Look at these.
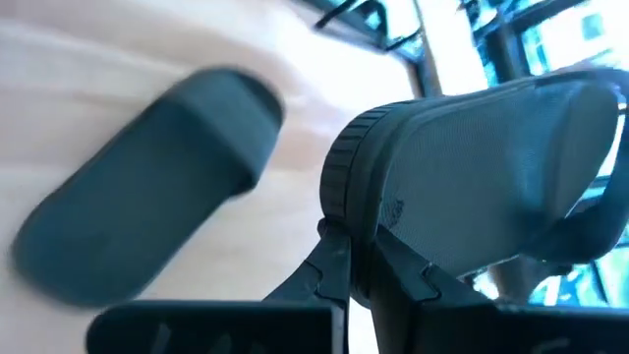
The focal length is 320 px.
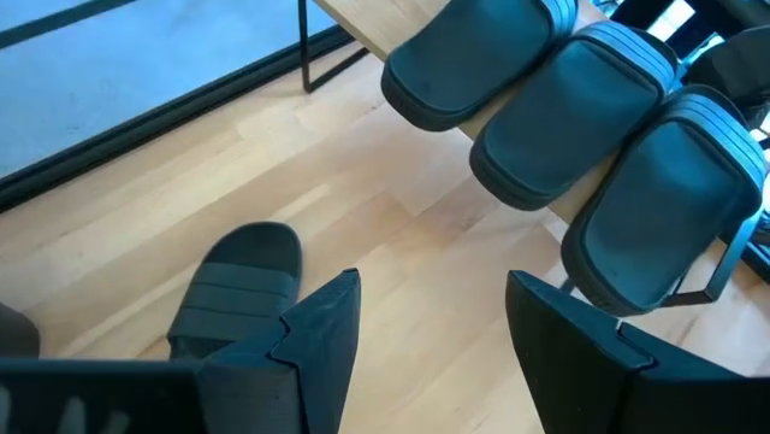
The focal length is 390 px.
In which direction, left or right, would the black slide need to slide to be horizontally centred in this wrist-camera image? left
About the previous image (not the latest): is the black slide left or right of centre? left
